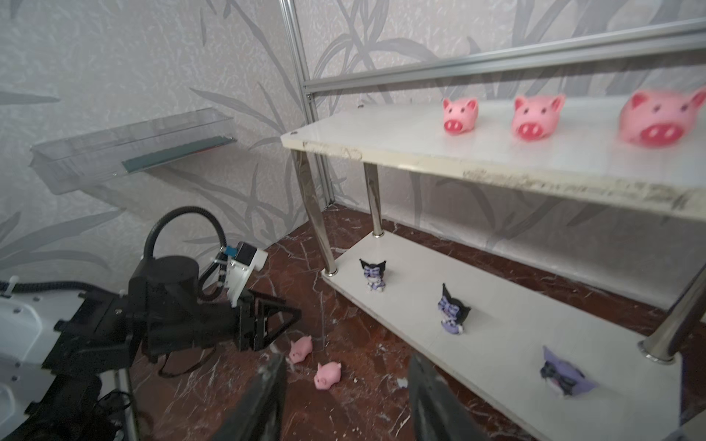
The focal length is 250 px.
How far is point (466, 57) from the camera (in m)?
0.468
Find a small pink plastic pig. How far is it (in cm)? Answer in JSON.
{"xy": [535, 121], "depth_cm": 19.5}
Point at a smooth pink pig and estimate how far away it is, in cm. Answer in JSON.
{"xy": [302, 348], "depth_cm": 46.0}
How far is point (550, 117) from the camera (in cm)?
19.4
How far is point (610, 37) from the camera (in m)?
0.342
